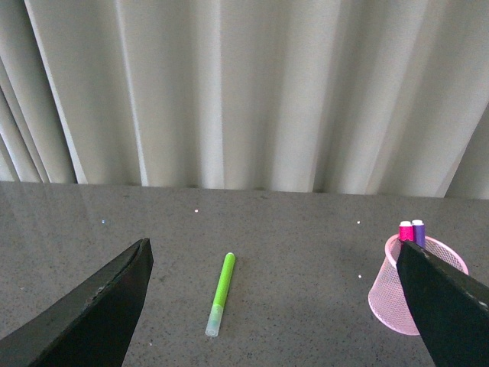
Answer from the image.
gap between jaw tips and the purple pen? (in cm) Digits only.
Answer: 32.9
